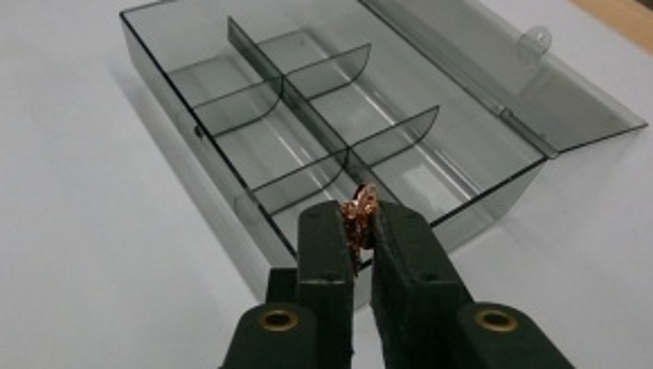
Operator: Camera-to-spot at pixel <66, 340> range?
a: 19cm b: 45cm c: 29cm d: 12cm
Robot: a
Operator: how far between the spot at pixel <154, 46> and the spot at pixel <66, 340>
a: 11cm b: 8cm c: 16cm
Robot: c
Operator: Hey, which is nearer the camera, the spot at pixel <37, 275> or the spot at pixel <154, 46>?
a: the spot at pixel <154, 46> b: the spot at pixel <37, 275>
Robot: b
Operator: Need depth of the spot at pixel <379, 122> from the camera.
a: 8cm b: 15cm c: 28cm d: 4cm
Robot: c
